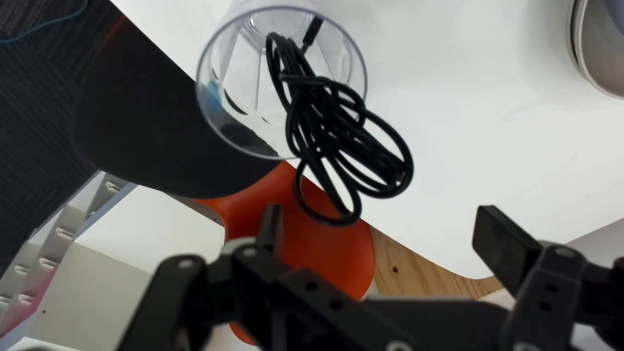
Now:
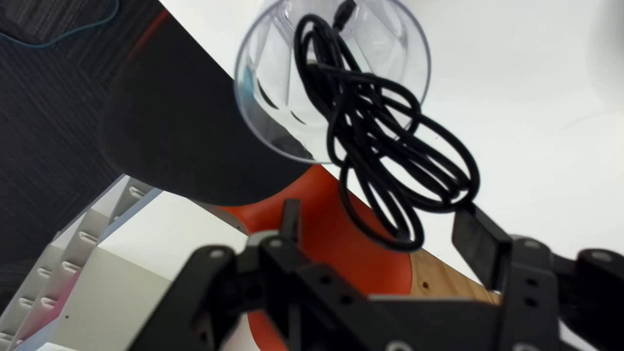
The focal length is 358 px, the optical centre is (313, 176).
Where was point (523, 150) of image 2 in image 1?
[468, 141]
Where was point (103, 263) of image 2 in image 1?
[81, 259]
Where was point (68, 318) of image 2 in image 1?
[46, 312]
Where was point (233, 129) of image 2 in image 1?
[204, 124]
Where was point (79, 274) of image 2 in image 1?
[56, 270]
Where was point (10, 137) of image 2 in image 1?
out of view
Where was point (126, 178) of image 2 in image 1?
[102, 174]
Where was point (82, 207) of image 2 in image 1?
[59, 203]
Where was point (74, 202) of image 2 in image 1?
[50, 198]
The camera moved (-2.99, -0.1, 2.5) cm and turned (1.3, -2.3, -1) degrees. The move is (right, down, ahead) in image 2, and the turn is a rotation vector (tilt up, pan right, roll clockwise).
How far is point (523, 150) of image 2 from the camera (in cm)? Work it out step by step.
Match in image 1: (468, 141)
Lens distortion: small
Corrected for the turn = (468, 141) rotated by (-1.3, 2.3, 1) degrees = (486, 151)
Shift in x = 486 - 523 = -37 px
Pixels from centre = 486 - 313 = 173 px
Depth = (focal length * move right - pixels from centre * move ahead) / shift = (358 * (-2.99) - 173 * 2.5) / (-37) = (-1070.42 - 432.5) / (-37) = -1502.92 / (-37) = 40.6 cm
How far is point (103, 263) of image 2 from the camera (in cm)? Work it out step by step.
Match in image 1: (81, 259)
Lens distortion: small
Corrected for the turn = (81, 259) rotated by (-1.3, 2.3, 1) degrees = (98, 262)
Shift in x = 98 - 103 = -5 px, too small to triangulate
Estimated depth ~ 96.2 cm
